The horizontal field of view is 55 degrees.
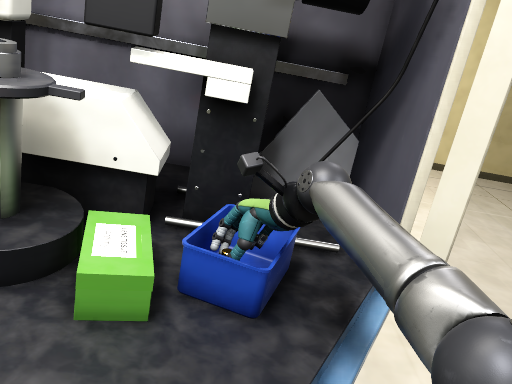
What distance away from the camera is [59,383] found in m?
0.560

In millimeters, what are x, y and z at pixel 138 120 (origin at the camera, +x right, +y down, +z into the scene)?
(-215, -131, 895)

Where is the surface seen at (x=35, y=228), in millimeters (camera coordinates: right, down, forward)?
(-343, 57, 760)

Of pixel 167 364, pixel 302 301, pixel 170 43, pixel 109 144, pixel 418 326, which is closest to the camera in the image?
pixel 418 326

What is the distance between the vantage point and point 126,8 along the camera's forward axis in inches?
32.32

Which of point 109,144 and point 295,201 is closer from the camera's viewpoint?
point 295,201

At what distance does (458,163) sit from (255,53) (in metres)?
0.413

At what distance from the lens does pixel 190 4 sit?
1221mm

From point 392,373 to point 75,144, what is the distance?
193.6 centimetres

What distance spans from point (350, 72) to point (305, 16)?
7.31 inches

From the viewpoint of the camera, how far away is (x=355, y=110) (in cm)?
132.2

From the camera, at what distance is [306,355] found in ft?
2.267

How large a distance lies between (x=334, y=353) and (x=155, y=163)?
17.76 inches

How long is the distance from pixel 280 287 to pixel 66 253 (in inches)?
14.10

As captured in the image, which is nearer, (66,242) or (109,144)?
(66,242)

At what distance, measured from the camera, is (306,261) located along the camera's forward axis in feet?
3.159

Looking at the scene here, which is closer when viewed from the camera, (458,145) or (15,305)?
(15,305)

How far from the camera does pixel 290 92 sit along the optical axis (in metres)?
1.302

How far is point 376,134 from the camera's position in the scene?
3.899ft

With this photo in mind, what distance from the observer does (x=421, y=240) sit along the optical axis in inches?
35.75

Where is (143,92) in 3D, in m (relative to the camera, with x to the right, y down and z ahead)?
(-0.298, -0.263, 1.295)

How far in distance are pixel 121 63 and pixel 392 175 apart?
2.432 ft

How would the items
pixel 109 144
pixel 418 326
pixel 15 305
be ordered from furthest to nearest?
pixel 109 144 > pixel 15 305 > pixel 418 326
